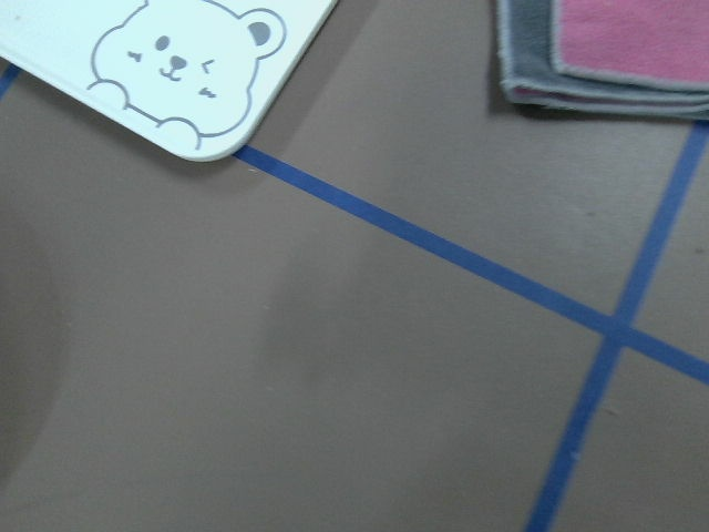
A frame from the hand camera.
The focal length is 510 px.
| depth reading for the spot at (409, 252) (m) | 0.282 |
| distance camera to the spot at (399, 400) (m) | 0.267 |
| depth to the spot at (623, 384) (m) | 0.256 |
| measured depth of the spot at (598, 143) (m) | 0.283 |
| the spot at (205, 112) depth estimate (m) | 0.311 |
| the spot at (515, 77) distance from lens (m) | 0.284 |
